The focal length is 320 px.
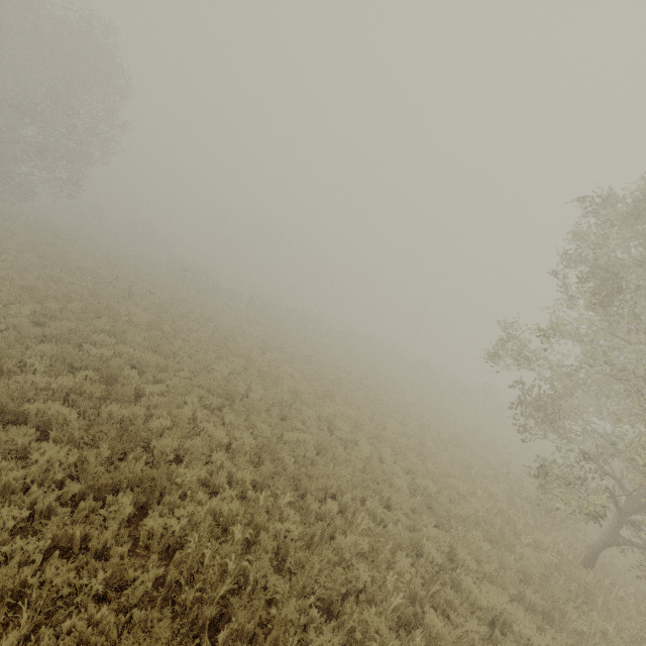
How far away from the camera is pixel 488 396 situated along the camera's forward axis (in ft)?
110

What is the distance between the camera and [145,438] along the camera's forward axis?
7.35m

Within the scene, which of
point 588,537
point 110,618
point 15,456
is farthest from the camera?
point 588,537

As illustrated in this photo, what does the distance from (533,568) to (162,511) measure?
911cm

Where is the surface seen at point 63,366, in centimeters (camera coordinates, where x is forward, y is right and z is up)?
(799, -643, -109)

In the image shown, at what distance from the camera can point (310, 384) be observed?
16.5m

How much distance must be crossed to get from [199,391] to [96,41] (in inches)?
1138

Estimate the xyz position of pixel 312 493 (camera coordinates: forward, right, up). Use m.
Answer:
(7.61, -0.25, -4.01)

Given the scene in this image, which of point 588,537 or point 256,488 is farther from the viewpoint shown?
point 588,537

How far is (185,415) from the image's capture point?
28.2ft

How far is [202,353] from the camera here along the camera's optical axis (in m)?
13.8

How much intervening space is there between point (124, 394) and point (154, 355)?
118 inches

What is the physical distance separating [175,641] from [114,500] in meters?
2.71

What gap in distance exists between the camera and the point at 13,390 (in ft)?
21.7

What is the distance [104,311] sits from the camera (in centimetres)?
1362

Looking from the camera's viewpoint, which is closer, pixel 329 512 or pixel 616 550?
pixel 329 512

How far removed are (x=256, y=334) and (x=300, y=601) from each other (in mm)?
17979

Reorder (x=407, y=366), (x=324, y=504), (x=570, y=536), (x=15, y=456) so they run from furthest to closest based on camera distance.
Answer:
1. (x=407, y=366)
2. (x=570, y=536)
3. (x=324, y=504)
4. (x=15, y=456)

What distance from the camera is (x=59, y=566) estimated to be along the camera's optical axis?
4258 mm

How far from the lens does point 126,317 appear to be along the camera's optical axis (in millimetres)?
14266

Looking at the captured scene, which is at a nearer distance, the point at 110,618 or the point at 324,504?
the point at 110,618
